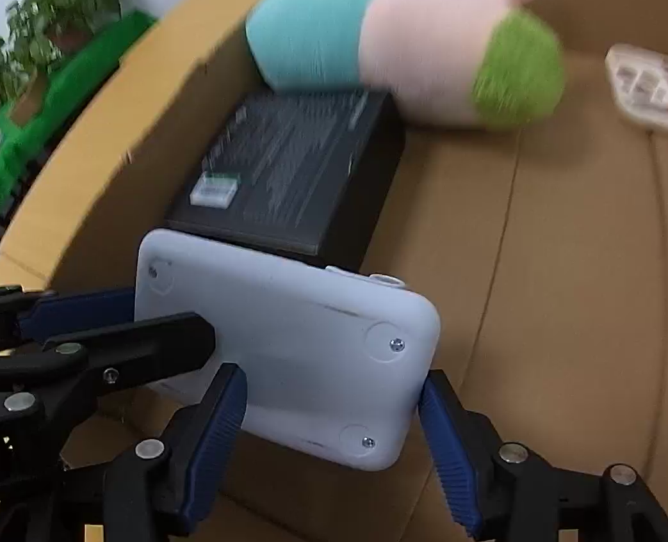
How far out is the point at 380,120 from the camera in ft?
0.581

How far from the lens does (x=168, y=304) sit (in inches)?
4.91

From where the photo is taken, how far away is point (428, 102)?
0.588ft

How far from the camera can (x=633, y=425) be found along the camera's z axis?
0.116 meters

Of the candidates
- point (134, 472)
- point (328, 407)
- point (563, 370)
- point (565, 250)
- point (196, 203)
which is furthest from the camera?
point (196, 203)

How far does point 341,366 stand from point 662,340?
14.2 centimetres

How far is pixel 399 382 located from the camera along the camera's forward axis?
0.107m

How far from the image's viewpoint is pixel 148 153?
7.30 inches

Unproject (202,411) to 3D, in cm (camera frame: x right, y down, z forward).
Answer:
(-3.3, 3.5, 9.0)

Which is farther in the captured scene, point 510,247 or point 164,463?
point 510,247

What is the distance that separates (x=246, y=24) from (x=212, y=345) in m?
0.192

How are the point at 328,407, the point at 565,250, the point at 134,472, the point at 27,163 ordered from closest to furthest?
the point at 134,472, the point at 328,407, the point at 565,250, the point at 27,163

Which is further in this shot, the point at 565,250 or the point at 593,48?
the point at 593,48

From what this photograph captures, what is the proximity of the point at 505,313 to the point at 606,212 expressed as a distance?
77 millimetres

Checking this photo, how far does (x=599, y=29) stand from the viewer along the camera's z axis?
0.622 ft

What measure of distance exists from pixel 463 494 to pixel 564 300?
11.5cm

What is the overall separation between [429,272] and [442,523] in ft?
0.364

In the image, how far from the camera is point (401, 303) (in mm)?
105

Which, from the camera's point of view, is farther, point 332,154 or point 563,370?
point 332,154

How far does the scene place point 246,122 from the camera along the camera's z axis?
0.207 meters

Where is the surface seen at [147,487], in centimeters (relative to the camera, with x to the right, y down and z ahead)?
(-3.6, 4.3, 6.2)

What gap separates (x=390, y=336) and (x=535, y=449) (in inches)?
3.39

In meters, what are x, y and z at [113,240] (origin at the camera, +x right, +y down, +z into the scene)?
(-0.112, -0.016, 0.178)
